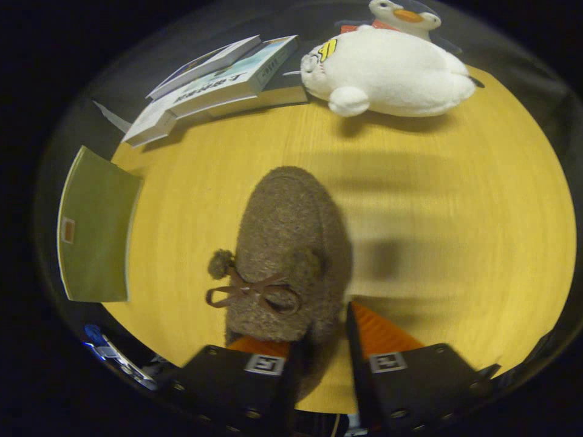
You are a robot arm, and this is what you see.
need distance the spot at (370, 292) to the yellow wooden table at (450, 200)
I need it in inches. 5.0 inches
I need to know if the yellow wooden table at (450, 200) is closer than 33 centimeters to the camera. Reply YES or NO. YES
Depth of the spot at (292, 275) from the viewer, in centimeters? 10.5 centimeters
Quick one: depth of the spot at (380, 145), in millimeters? 184 millimeters
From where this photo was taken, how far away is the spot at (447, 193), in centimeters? 14.9 centimeters
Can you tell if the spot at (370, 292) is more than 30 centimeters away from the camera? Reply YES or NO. NO
